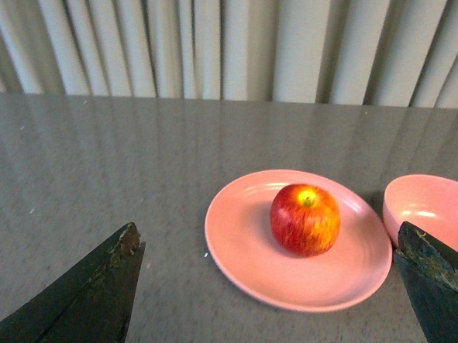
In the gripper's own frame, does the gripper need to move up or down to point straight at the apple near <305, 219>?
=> down
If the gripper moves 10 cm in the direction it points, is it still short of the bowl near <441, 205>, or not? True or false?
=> true
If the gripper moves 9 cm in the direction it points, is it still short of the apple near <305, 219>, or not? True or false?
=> true
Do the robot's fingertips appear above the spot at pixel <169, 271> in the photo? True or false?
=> true
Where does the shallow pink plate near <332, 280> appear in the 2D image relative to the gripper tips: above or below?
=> below
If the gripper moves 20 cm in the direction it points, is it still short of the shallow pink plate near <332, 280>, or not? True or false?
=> false
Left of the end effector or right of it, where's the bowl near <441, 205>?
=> right
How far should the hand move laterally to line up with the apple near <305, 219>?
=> right 0.056 m
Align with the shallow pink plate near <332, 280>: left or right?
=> right
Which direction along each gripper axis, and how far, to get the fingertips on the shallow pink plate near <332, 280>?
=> right 0.086 m, down 0.182 m, forward 0.125 m
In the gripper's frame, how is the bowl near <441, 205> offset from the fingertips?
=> right 0.240 m, down 0.161 m, forward 0.216 m
